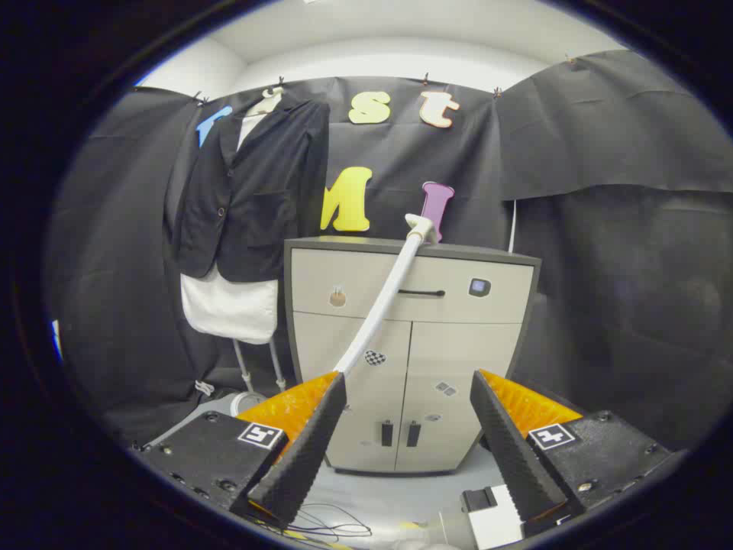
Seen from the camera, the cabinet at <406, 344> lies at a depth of 51.3 cm.
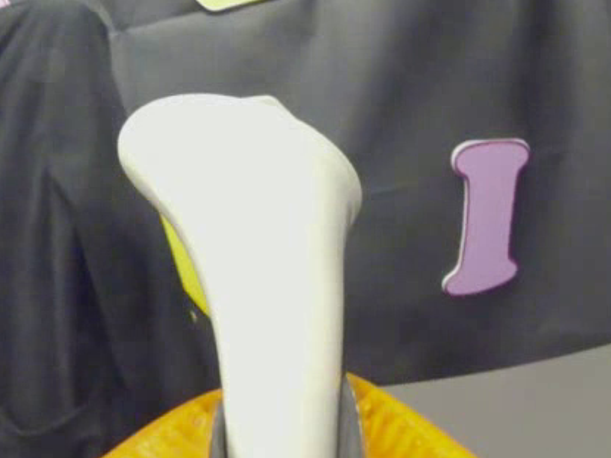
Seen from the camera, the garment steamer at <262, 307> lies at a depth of 13.1 cm.
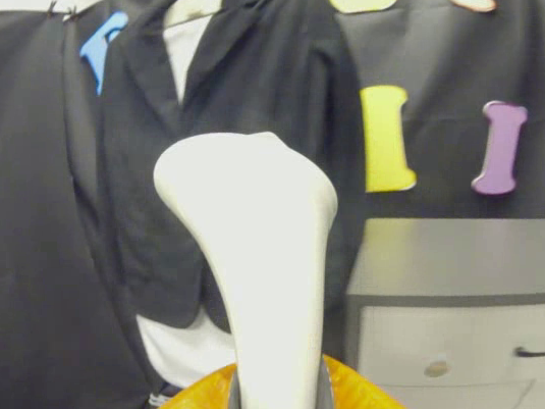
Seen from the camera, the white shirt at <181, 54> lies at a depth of 46.4 cm.
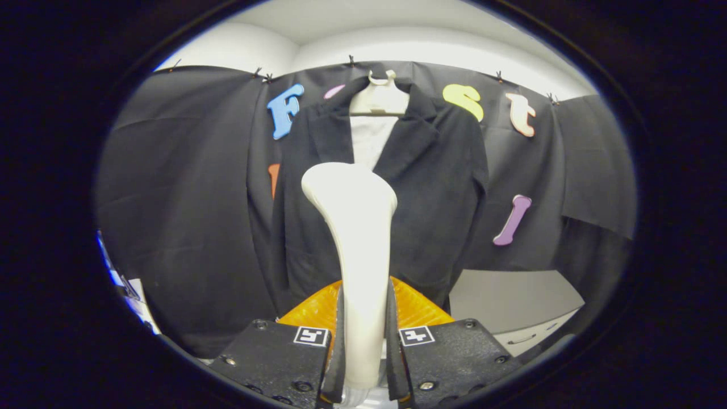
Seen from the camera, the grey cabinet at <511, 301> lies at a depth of 32.5 cm.
